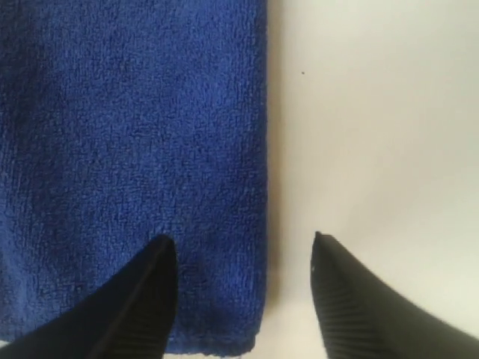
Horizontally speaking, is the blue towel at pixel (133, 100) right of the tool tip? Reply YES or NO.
NO
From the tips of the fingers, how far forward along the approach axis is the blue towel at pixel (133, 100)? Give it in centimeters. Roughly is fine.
3 centimeters
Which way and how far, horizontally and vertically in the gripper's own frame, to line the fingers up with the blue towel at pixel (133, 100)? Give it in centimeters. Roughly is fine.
left: 4 centimeters and up: 5 centimeters
